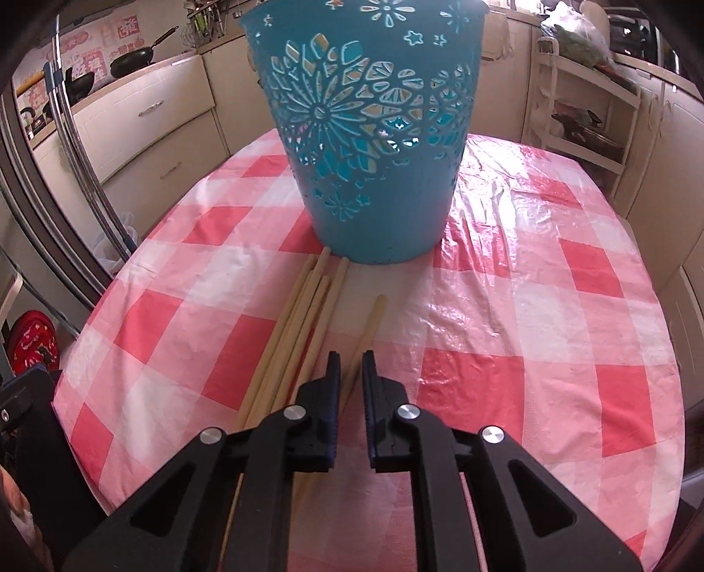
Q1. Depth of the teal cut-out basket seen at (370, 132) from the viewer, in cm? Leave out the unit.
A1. 10.0

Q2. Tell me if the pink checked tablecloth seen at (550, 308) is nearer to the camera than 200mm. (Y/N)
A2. Y

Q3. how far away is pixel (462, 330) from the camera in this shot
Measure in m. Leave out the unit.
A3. 0.136

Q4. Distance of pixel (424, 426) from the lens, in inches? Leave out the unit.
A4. 2.8

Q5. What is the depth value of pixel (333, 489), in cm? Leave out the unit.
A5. 9.3

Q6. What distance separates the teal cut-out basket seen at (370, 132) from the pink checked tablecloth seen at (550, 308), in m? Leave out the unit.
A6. 0.143

